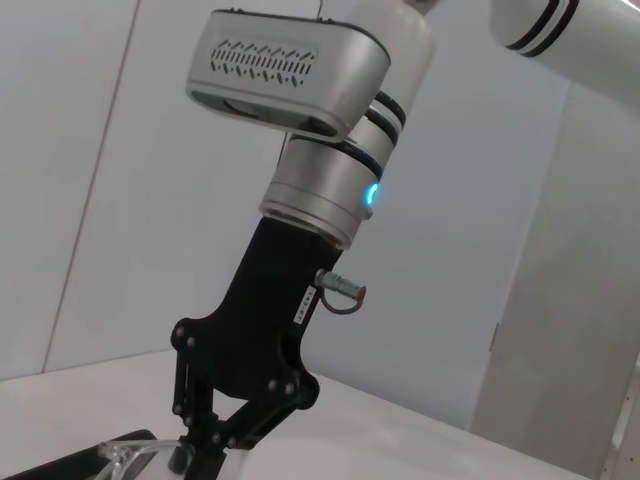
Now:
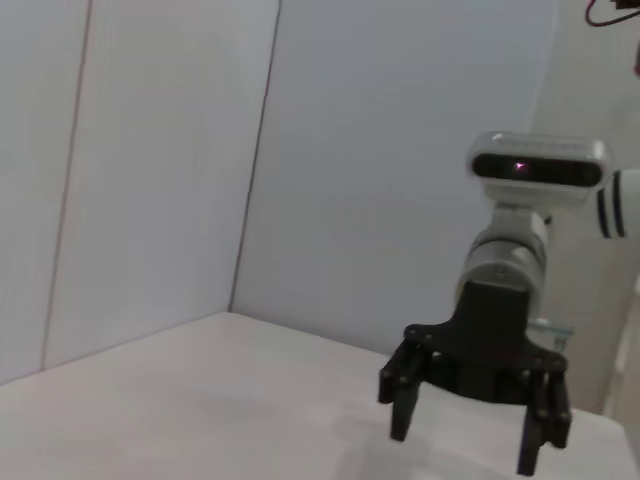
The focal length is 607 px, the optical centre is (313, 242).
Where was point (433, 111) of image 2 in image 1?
[448, 162]
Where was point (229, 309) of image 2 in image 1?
hidden
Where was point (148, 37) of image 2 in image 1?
[185, 64]
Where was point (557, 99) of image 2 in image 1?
[570, 168]
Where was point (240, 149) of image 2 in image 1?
[258, 181]
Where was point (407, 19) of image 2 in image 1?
[430, 74]
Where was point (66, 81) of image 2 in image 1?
[104, 95]
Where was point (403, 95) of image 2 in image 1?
[421, 145]
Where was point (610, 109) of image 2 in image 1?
[621, 183]
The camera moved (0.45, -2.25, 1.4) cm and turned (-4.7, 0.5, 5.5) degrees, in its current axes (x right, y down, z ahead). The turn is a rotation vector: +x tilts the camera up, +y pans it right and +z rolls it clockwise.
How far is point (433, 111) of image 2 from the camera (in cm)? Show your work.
In image 1: (448, 162)
Lens distortion: small
Without the rotation = (448, 162) rotated by (4.7, -0.5, -5.5) degrees = (434, 98)
Shift in y = 98 - 111 = -13 px
Pixels from centre = 98 - 242 = -144 px
Depth = (focal length * move down - pixels from centre * move ahead) / shift = (607 * (-2.25) - (-144) * 1.4) / (-13) = (-1365.75 - (-201.6)) / (-13) = -1164.15 / (-13) = 89.6 cm
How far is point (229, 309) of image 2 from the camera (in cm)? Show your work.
In image 1: hidden, so can't triangulate
Depth ≈ 100.8 cm
